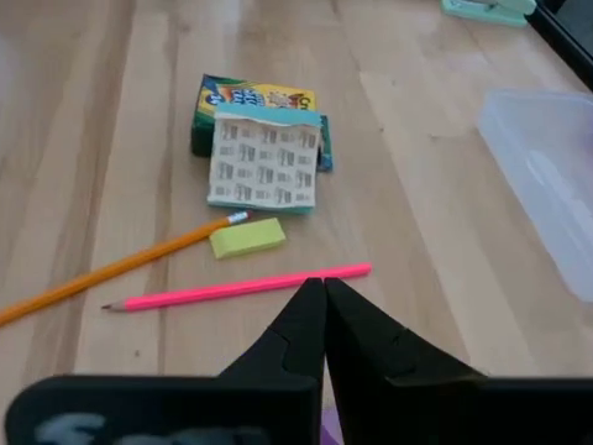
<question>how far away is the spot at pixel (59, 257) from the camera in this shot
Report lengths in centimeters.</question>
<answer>Close to 24.3 centimeters.</answer>
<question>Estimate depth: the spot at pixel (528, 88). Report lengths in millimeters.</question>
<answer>It's roughly 471 millimeters from the lens.</answer>
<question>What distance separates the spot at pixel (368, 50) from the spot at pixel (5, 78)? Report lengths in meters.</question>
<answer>~0.360 meters</answer>
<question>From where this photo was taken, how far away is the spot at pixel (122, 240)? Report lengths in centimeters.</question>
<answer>It's 25.8 centimeters away.</answer>
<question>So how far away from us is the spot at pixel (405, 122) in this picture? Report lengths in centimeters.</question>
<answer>Roughly 38.9 centimeters from the viewpoint.</answer>
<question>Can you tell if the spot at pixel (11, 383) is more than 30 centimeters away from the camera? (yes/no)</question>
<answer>no</answer>
